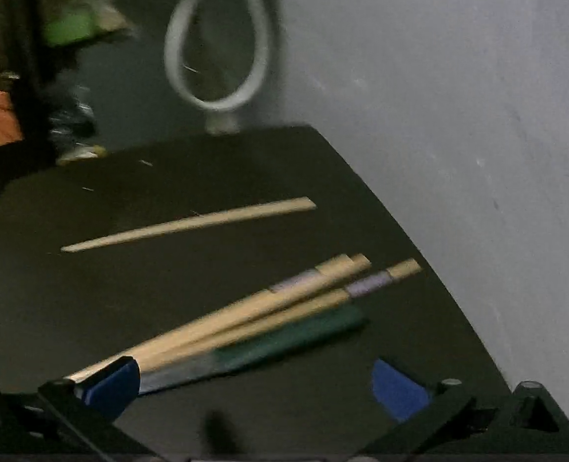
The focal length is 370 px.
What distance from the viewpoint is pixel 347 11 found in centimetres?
32.8

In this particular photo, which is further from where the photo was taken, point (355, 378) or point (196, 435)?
point (355, 378)

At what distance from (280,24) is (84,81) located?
70.5cm

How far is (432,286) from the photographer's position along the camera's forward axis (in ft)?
0.865

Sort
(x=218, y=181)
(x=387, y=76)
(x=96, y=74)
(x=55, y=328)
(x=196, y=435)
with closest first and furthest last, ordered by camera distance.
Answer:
(x=196, y=435) → (x=55, y=328) → (x=387, y=76) → (x=218, y=181) → (x=96, y=74)

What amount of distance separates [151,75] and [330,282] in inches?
38.47

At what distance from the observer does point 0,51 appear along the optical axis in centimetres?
106.3

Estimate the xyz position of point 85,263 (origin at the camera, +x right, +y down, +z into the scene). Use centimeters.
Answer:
(-17.9, 2.6, 29.5)

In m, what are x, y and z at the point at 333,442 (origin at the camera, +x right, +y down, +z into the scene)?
(0.028, 0.111, 0.171)

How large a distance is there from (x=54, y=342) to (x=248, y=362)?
0.148 m

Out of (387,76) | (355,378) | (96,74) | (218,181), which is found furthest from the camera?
(96,74)

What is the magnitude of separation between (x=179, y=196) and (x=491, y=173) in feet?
0.981

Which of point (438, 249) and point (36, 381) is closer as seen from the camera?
point (36, 381)

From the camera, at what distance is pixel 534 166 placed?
156 mm

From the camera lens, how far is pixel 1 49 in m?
1.059

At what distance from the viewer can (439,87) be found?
225 mm

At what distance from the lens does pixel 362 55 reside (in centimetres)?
32.6

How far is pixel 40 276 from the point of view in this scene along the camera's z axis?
0.283m

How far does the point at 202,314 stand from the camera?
0.246 metres

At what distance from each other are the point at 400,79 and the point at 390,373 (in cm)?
24.1

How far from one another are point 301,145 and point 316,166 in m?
0.065

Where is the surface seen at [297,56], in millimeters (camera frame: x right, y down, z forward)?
(25, -281, 541)

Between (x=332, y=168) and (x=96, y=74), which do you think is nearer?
(x=332, y=168)
